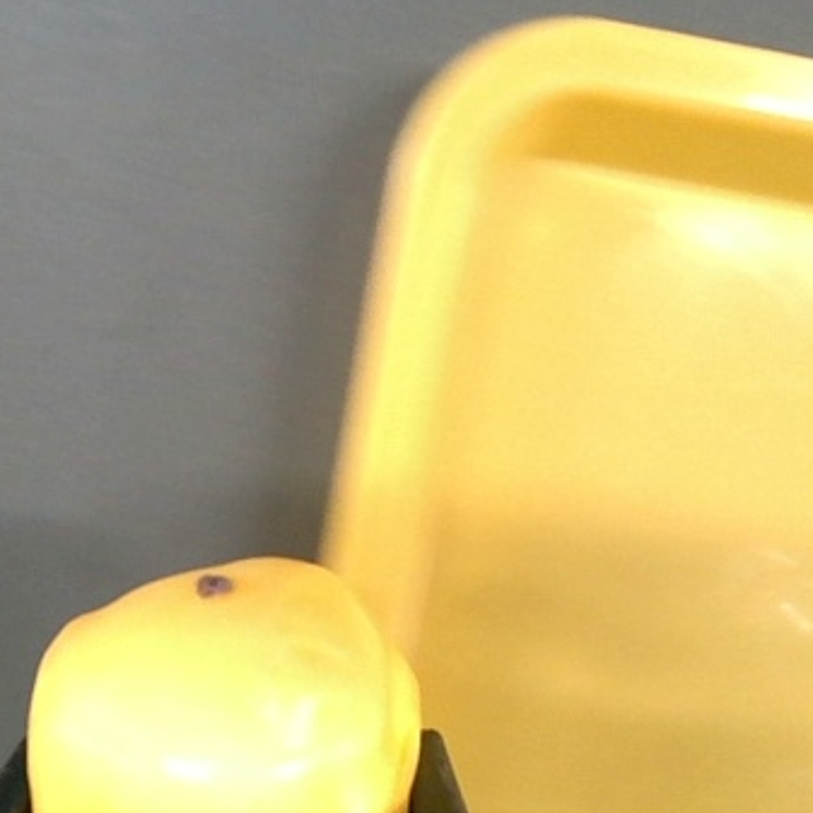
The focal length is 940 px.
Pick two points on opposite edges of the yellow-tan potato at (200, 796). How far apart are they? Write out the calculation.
Real size ≈ 5.3 cm
Opposite edges: (30, 796), (408, 796)
Size in the image = 408 - 30 = 378 px
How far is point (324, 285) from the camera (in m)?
0.23
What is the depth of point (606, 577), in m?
0.24
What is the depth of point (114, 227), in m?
0.22
